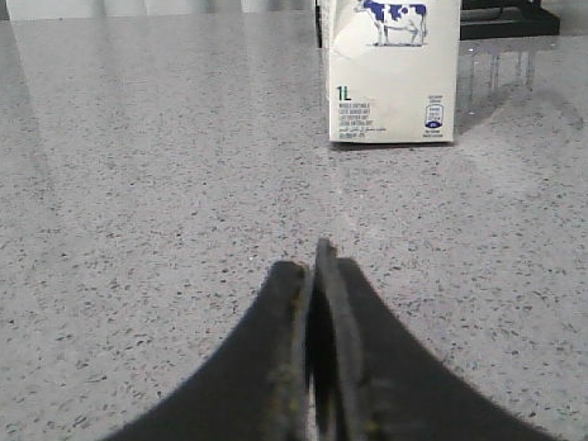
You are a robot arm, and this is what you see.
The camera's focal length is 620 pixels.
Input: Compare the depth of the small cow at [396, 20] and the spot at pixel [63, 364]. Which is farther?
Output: The small cow at [396, 20] is the farther one.
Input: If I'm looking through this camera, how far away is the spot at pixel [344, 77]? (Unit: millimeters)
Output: Depth: 346 mm.
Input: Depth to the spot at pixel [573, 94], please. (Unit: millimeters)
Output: 428 mm from the camera.
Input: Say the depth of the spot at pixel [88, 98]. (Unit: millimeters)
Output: I'd estimate 490 mm.
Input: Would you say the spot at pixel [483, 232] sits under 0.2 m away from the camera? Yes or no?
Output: No
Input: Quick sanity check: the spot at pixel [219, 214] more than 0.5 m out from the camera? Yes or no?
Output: No
